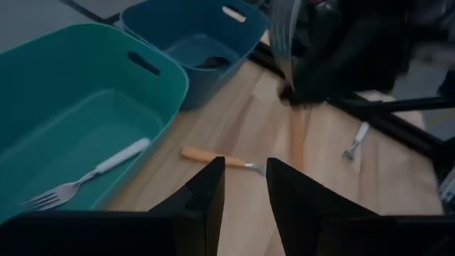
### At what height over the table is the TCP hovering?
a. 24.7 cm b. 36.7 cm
a

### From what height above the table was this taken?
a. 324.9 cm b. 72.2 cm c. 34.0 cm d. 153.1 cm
c

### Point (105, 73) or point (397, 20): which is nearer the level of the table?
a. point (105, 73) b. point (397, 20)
a

